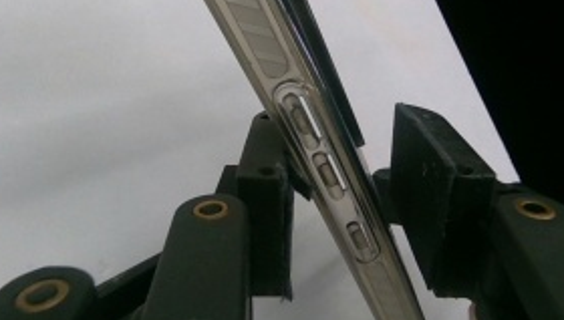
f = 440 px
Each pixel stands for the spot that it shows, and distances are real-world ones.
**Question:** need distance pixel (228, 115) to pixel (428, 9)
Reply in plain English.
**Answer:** 28.0 centimetres

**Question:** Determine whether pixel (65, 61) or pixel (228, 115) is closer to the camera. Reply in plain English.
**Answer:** Pixel (65, 61).

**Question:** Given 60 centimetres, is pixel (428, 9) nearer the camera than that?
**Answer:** yes

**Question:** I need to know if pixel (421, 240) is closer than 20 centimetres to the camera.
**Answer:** yes

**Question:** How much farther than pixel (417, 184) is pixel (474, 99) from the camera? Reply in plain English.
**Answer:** Around 32.4 centimetres, I think.

